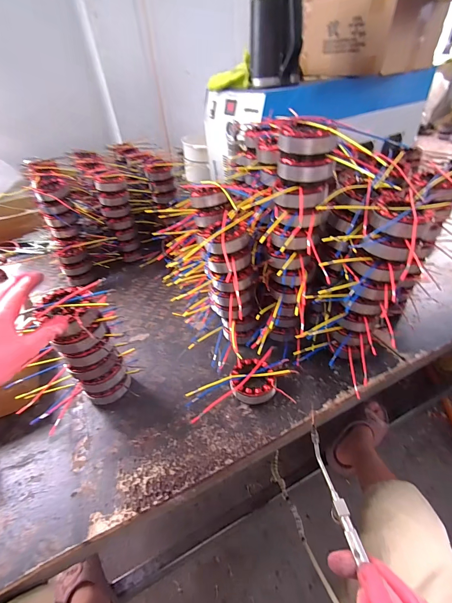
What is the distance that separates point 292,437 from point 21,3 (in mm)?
2566

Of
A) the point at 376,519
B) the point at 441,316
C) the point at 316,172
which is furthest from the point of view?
the point at 441,316

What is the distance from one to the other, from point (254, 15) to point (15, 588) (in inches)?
48.81

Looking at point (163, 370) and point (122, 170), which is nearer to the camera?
point (163, 370)

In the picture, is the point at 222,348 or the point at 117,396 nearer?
the point at 117,396

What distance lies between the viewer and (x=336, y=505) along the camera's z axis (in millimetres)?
306

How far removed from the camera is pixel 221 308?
59.1 cm

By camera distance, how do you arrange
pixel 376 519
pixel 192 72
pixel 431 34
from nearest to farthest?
pixel 376 519
pixel 431 34
pixel 192 72

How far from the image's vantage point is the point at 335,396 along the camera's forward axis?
1.743 ft

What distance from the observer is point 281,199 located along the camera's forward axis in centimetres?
48.2

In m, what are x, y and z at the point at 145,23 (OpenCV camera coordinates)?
(-0.347, -1.199, 1.233)

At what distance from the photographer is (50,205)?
80.8 cm

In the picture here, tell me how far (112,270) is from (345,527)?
851mm

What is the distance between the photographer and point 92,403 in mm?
563

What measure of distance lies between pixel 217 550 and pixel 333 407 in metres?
0.618

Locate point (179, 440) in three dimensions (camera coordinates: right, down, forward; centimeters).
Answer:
(-8.0, 24.1, 49.4)

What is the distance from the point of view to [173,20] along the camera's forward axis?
126.2 centimetres

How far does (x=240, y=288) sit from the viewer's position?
0.549 m

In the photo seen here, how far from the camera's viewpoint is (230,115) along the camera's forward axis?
921 mm

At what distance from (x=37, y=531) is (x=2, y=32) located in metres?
2.355

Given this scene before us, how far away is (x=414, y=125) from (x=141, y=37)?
3.945 feet

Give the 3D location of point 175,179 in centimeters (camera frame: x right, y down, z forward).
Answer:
(-16.0, -38.7, 90.4)

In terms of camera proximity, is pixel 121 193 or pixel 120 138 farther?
pixel 120 138
